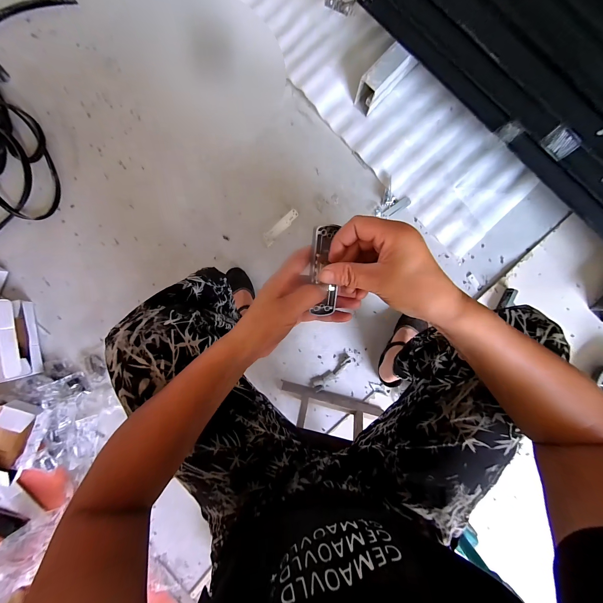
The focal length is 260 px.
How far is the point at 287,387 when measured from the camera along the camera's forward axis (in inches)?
31.26

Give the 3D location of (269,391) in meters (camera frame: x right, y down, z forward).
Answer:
(-0.099, 0.278, 0.798)

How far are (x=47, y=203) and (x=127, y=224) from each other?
0.841 feet

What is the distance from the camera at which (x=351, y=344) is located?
807 millimetres

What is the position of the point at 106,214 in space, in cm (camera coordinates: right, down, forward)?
(-60.4, -27.1, 80.0)

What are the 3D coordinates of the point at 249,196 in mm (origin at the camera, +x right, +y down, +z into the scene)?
(-166, -334, 820)

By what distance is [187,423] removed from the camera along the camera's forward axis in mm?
271

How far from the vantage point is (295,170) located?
2.673ft

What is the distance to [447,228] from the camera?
81.0 centimetres

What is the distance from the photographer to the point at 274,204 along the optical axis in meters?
0.810

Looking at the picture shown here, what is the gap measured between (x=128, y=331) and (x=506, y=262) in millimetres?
1007

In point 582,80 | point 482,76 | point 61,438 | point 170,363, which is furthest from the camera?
point 61,438

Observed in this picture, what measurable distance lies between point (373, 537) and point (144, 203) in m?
0.939

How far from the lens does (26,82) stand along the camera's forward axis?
801 mm

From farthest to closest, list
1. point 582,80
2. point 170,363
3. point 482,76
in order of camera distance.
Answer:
point 482,76, point 582,80, point 170,363

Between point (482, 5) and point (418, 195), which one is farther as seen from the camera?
point (418, 195)

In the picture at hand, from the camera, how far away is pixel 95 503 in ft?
0.817

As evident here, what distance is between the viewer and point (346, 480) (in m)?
0.397

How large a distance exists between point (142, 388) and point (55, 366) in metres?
0.747

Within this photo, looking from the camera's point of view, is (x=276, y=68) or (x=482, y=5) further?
(x=276, y=68)

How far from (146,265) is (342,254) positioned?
0.755m

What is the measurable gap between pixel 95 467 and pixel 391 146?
0.975 m

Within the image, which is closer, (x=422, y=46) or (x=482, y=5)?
(x=482, y=5)
